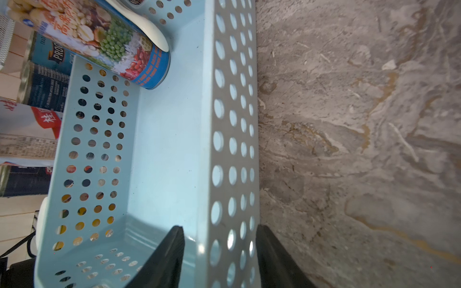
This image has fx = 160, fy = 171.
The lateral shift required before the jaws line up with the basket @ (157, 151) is 84 millimetres left.
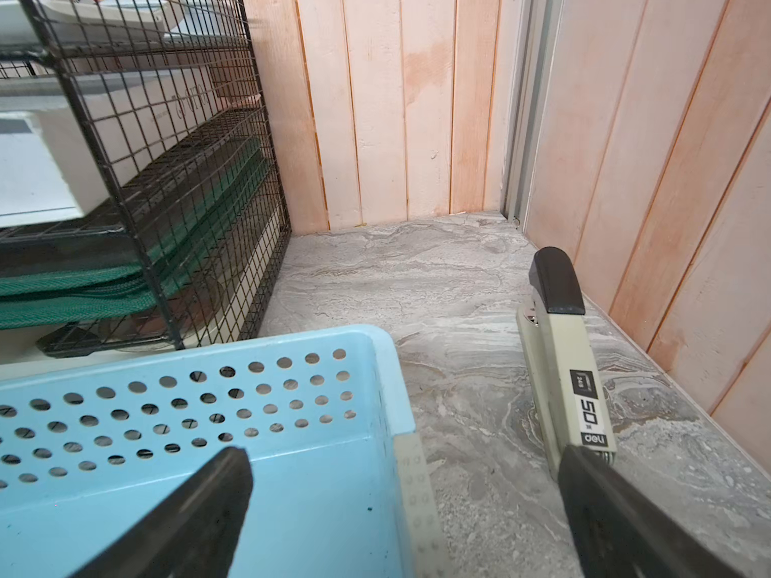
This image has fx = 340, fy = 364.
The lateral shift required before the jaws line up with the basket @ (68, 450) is 191 millimetres left.
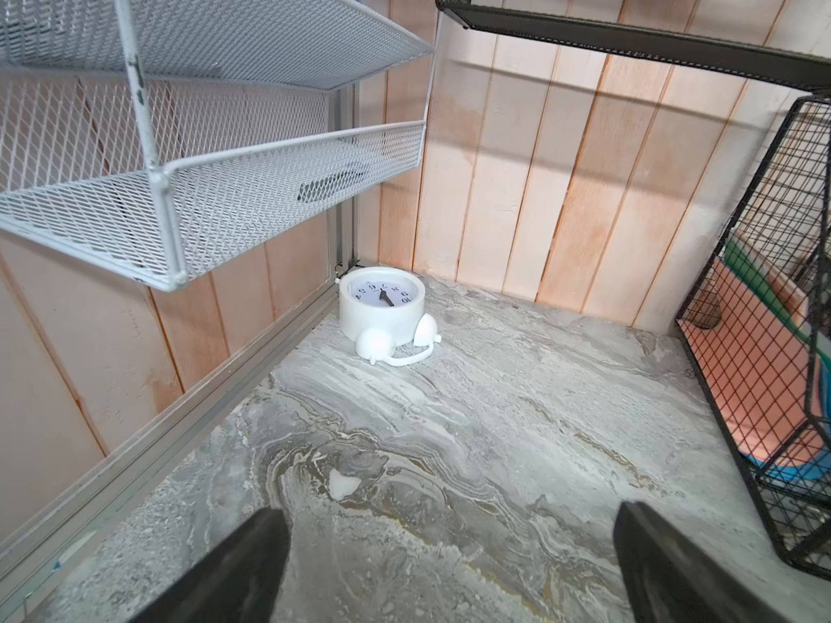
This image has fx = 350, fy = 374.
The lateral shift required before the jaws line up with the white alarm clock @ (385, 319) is 61 millimetres left.
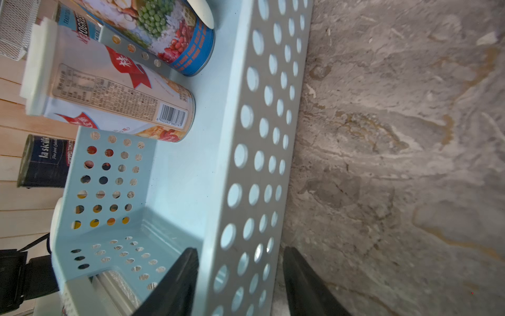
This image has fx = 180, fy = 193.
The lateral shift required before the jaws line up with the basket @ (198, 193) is 47 millimetres left.
